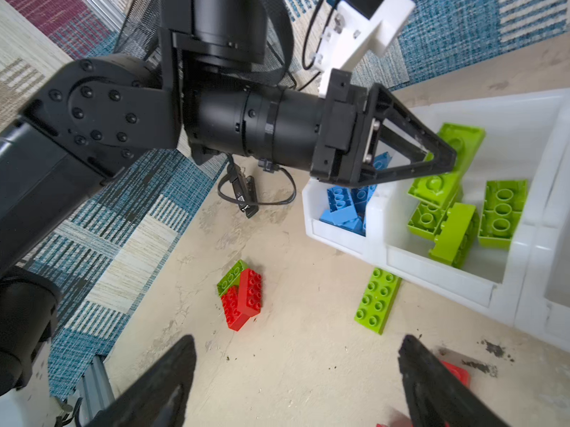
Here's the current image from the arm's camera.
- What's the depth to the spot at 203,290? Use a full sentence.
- Relative to the camera, the spot at 203,290 sits at a depth of 0.516m.
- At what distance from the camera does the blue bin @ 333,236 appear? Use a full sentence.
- Looking through the camera, the blue bin @ 333,236 is about 0.313m away.
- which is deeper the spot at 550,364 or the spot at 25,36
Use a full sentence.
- Measured from the camera, the farther of the spot at 550,364 and the spot at 25,36 is the spot at 25,36.
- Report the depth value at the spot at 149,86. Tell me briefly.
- Measured from the camera, the spot at 149,86 is 0.168m away.
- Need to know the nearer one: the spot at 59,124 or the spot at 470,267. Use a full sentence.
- Between the spot at 59,124 and the spot at 470,267, the one more in the foreground is the spot at 59,124.
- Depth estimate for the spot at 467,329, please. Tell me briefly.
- Measured from the camera, the spot at 467,329 is 0.208m away.
